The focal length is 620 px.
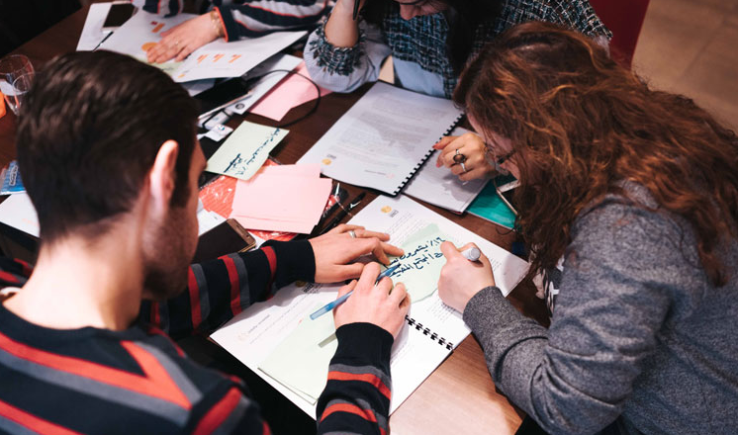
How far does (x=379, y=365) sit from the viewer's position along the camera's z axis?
1008 millimetres

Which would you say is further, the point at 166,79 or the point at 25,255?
the point at 25,255

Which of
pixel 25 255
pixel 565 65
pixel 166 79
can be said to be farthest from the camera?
pixel 25 255

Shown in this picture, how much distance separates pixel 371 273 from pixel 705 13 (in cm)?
280

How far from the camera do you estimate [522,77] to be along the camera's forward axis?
96 cm

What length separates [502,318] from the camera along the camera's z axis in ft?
3.42

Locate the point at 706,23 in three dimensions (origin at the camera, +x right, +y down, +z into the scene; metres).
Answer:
(1.68, -0.96, 3.02)

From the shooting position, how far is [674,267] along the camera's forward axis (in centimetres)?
82

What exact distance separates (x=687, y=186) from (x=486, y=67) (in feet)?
1.19

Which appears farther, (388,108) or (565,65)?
(388,108)

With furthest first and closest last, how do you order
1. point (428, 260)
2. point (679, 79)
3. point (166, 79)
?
point (679, 79) > point (428, 260) > point (166, 79)

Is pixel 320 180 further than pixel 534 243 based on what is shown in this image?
Yes

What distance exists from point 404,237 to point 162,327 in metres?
0.49

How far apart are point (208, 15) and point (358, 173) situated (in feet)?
2.42

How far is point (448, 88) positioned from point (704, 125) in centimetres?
70

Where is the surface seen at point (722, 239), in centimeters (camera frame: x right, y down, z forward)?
(51, 3, 87)

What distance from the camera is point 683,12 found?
10.1ft

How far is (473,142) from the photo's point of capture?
1.34 meters

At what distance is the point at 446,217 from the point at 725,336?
1.87ft

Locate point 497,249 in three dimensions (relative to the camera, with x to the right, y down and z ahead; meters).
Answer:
(0.26, 0.06, 1.23)

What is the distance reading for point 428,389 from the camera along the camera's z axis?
1026 mm

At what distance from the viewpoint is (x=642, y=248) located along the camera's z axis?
83 centimetres

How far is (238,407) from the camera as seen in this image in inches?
28.0
